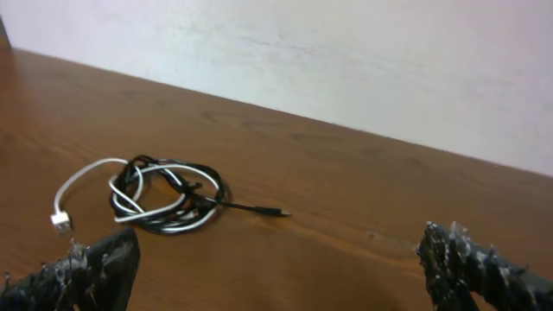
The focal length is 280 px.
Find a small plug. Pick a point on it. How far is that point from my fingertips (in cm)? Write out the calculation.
Where the fingertips would meet: pixel (273, 257), depth ~ 9.5 cm
Small plug: pixel (60, 217), depth ~ 30.1 cm
Ahead = object depth - fingertip depth = 30.1 - 9.5 = 20.6 cm
Right of the fingertips ~ -23.1 cm
Down from the fingertips ~ 3.4 cm
Distance = sqrt(ahead**2 + right**2 + down**2) = sqrt(20.6**2 + (-23.1)**2 + 3.4**2) = 31.1 cm
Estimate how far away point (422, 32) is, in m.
0.467
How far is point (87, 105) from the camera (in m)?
0.549
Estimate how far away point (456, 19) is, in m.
0.445
